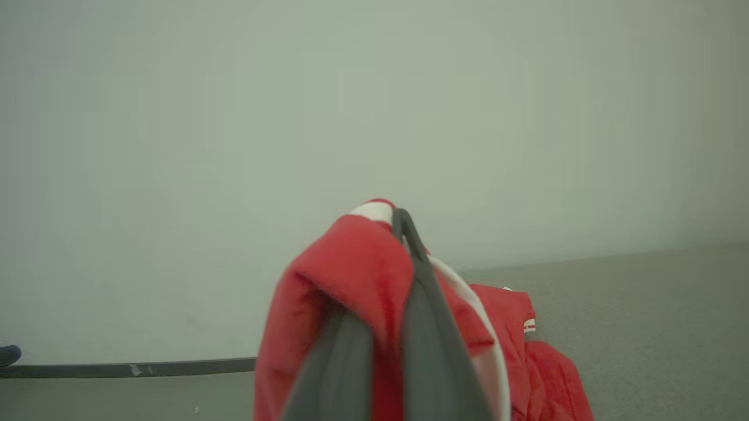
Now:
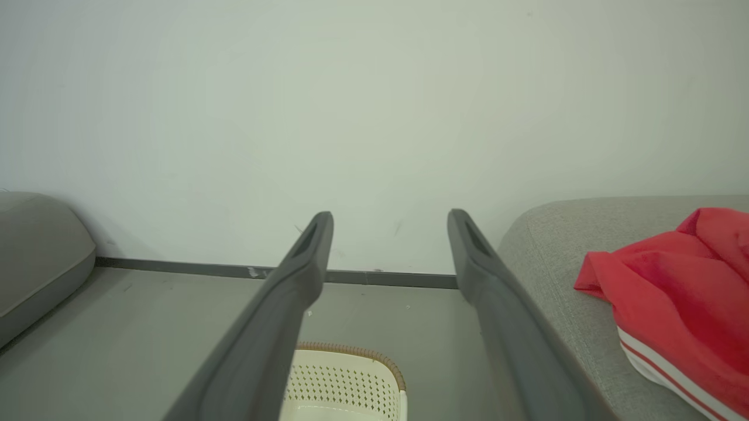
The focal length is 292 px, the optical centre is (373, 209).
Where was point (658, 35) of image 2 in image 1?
[460, 154]
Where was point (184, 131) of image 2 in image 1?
[67, 223]
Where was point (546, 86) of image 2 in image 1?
[391, 188]
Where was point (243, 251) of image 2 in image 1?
[126, 345]
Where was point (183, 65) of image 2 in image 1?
[73, 162]
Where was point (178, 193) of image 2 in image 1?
[54, 286]
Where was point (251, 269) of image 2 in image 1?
[134, 366]
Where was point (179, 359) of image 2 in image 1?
out of view
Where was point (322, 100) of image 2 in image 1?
[211, 197]
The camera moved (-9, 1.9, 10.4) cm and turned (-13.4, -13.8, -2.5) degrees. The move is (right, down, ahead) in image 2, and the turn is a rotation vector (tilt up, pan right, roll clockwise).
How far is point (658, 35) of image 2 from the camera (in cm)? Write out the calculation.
Match in image 1: (460, 154)
Lens distortion: too large to triangulate
Depth by eye ≈ 38.5 cm
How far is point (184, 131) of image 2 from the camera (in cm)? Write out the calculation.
Match in image 1: (67, 223)
Lens distortion: too large to triangulate
Depth by eye ≈ 65.9 cm
